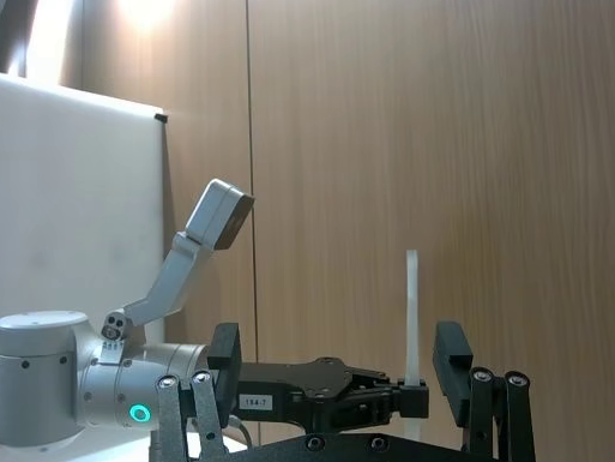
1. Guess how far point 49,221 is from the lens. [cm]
Point 49,221 has a depth from the camera of 95.0 centimetres.
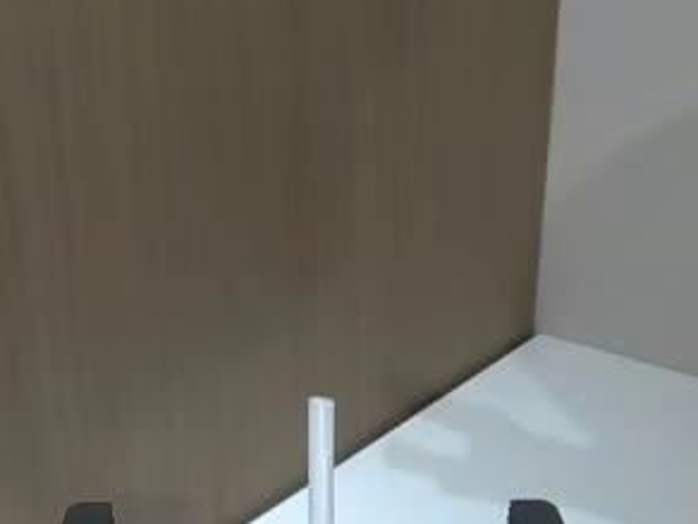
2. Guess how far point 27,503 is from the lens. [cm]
Point 27,503 has a depth from the camera of 40.6 centimetres.
